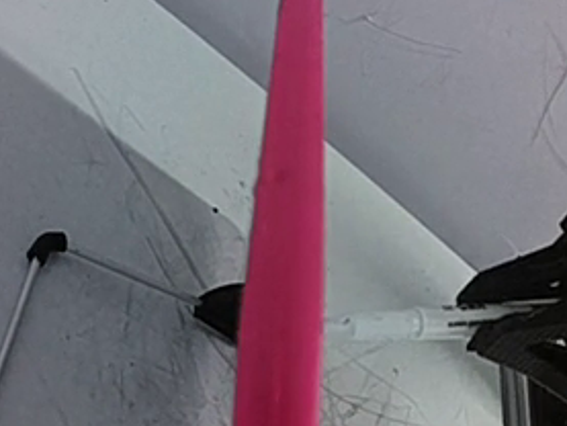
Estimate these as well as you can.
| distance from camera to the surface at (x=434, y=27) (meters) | 0.626 |
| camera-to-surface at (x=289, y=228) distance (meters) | 0.063 |
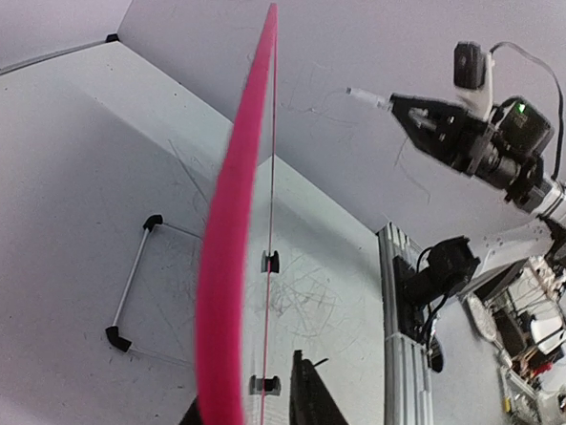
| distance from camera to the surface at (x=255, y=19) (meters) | 0.532 |
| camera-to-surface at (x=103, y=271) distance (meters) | 0.272 |
